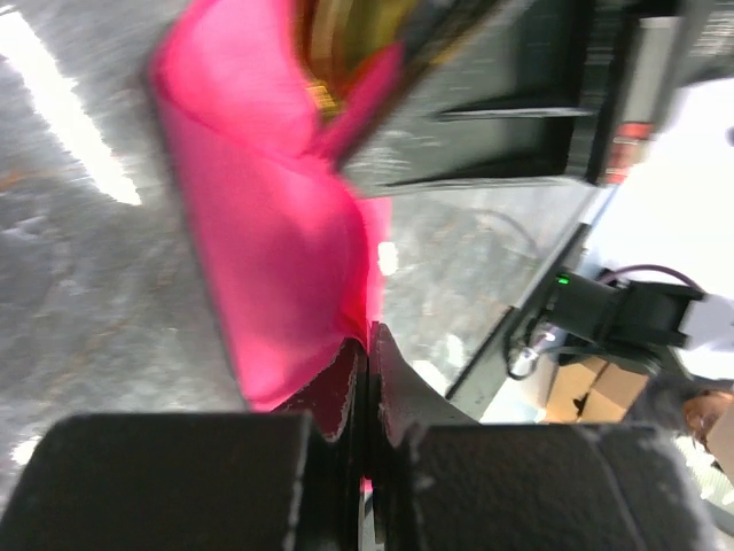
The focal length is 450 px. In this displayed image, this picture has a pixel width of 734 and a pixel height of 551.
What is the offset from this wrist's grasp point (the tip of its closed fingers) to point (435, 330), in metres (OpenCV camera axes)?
(0.042, 0.016, 0.147)

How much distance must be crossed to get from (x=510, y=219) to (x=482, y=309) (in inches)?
2.94

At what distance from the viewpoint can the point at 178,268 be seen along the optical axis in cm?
12.7

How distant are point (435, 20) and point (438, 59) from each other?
0.023m

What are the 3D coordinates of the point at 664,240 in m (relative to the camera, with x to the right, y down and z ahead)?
(0.460, -0.058, 0.703)

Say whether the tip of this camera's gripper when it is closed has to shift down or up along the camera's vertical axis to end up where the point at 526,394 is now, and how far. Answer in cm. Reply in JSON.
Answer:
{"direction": "down", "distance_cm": 16.1}

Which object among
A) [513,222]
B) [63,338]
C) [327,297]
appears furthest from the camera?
[513,222]

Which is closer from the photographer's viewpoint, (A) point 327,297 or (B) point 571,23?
(B) point 571,23

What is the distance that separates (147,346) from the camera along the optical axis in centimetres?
12.8

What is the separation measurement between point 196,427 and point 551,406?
38.28 inches

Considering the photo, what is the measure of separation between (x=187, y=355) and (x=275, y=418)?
0.119m

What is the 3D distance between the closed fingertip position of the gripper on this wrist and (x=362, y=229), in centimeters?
4.4

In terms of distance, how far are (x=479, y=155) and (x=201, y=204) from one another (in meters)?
0.091

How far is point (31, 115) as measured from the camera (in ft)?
0.288

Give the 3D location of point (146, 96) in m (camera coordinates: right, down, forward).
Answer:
(-0.053, -0.042, 0.103)

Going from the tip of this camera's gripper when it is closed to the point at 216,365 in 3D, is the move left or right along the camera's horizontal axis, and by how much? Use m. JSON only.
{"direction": "left", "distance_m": 0.052}

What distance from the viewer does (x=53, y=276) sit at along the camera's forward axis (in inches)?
4.00

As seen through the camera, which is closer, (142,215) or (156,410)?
(142,215)

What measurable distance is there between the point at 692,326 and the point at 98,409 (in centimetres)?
44.4

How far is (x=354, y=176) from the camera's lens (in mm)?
141

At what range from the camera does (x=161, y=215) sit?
0.117m

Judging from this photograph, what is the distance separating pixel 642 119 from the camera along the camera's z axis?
0.138m

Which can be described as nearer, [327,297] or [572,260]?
[327,297]

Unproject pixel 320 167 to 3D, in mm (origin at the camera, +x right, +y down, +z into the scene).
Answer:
(-18, -37, 151)

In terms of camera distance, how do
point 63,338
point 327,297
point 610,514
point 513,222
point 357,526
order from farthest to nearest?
1. point 513,222
2. point 327,297
3. point 63,338
4. point 357,526
5. point 610,514

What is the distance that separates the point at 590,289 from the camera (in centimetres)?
46.5

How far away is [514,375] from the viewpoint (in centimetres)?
50.8
